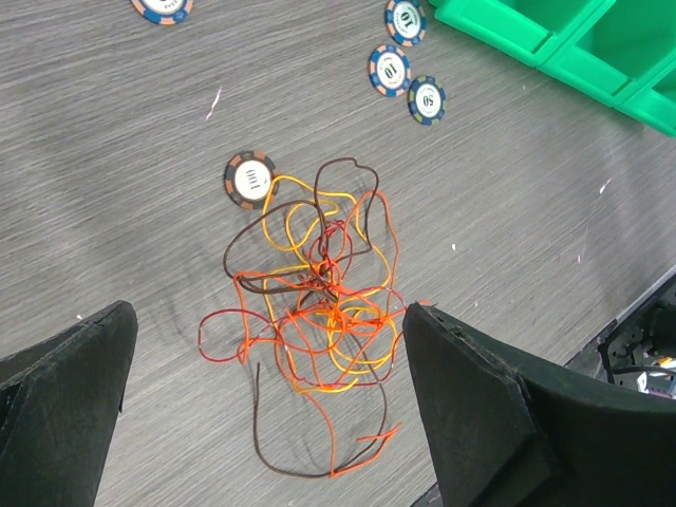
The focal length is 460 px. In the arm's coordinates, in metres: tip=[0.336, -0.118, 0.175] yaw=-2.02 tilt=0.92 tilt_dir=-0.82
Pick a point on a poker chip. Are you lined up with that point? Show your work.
Poker chip: pixel (389, 62)
Spot straight below the gripper: (171, 275)
Offset right in the picture ≈ 0.171 m
Offset up in the picture ≈ 0.163 m
Picture right, in the arm's axes = (cos(yaw), sin(yaw)) = (cos(-2.02), sin(-2.02)) = (-0.434, -0.901)
Picture up, in the arm's axes = (-sin(yaw), cos(yaw)) = (0.901, -0.434)
Move = offset right · picture right + offset up · picture up = 0.171 · (-0.434, -0.901) + 0.163 · (0.901, -0.434) = (0.073, -0.225) m
Target = tip + move = (0.336, -0.118) + (0.073, -0.225) = (0.409, -0.343) m
Distance to move = √(0.073² + (-0.225)²) = 0.237 m
Lined up (within 0.02 m)? 0.237 ≥ 0.02, so no
